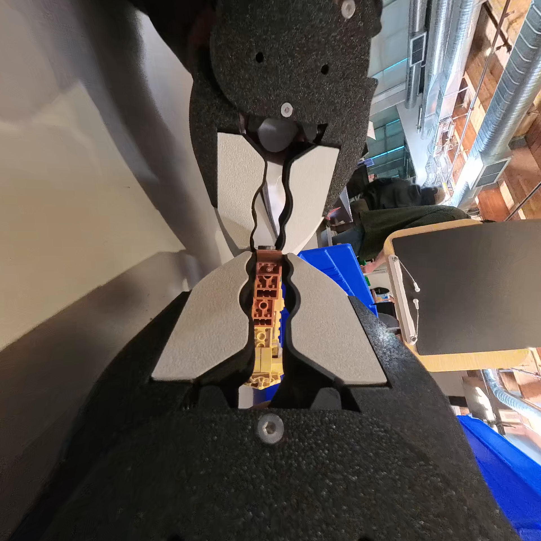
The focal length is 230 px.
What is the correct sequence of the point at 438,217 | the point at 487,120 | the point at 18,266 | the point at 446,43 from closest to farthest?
the point at 18,266 → the point at 438,217 → the point at 487,120 → the point at 446,43

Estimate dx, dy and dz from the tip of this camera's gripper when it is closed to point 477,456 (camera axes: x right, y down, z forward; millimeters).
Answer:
(282, 261, 164)

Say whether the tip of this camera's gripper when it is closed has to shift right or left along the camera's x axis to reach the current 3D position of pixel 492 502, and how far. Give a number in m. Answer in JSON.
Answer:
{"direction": "right", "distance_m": 0.043}

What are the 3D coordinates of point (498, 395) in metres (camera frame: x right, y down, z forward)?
(4.559, 2.510, 4.548)

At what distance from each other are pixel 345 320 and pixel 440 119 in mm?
6864

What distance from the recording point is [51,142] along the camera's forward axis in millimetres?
109

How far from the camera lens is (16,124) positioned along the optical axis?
0.323 ft

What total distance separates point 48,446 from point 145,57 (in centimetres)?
24.5

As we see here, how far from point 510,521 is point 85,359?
377 mm

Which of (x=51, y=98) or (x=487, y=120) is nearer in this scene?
(x=51, y=98)

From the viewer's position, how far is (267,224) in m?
0.313

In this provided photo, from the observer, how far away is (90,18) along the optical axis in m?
0.139

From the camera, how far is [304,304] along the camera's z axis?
9.0 cm

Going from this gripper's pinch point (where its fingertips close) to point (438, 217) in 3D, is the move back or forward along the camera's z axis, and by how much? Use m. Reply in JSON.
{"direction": "forward", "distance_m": 1.426}

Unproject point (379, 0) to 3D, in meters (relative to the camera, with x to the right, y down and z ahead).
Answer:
(0.048, -0.119, 0.100)

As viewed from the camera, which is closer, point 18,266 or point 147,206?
point 18,266

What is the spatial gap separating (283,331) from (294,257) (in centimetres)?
12.8

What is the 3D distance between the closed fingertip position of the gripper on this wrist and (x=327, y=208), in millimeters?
49

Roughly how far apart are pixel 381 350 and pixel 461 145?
636.7cm

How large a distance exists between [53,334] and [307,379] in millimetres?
107

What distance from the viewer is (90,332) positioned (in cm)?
10.8

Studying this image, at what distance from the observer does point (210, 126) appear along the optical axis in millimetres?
116

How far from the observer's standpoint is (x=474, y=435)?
35.8 centimetres

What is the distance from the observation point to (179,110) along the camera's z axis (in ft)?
0.641

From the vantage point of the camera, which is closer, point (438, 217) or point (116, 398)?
point (116, 398)

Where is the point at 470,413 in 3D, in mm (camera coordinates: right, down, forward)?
(1159, 829, 1316)

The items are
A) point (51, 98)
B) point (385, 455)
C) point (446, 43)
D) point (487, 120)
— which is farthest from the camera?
point (446, 43)
